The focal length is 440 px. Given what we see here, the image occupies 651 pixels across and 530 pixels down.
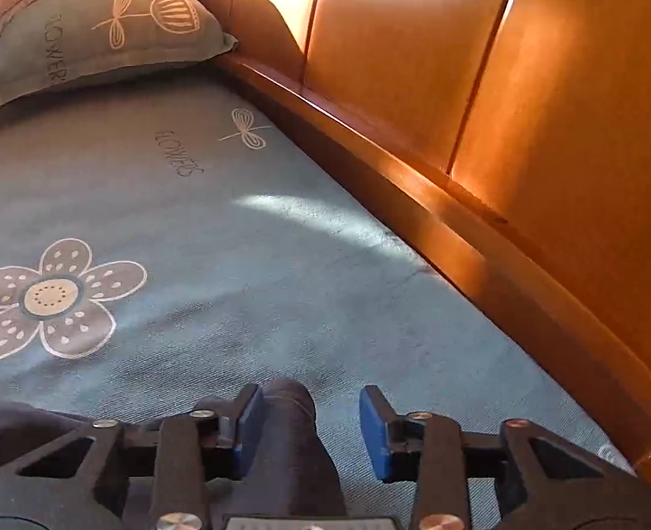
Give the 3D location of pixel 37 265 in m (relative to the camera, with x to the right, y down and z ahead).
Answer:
(-0.249, -0.003, 0.327)

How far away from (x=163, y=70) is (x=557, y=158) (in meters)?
0.63

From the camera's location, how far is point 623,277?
25.2 cm

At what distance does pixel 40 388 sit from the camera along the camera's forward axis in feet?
0.78

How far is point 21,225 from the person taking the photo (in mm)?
365

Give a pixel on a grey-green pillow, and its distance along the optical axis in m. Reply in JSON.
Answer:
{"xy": [100, 38], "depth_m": 0.560}

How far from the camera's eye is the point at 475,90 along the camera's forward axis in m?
0.33

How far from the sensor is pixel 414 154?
1.308 ft

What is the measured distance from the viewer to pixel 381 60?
408 mm

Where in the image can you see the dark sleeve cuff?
(294, 438)

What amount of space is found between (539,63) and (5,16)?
0.84 m

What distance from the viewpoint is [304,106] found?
1.629ft

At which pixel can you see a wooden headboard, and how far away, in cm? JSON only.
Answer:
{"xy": [565, 120], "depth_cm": 27.0}

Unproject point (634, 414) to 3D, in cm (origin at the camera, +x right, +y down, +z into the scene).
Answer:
(21.7, 10.0, 24.2)

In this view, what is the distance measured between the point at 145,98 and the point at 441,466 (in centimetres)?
70.4

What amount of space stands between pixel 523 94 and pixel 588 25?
7.7 centimetres

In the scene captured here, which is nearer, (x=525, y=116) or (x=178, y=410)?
(x=178, y=410)

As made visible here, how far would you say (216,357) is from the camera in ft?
0.93

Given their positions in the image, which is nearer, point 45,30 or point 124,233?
point 124,233

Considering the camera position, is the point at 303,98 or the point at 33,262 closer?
the point at 33,262
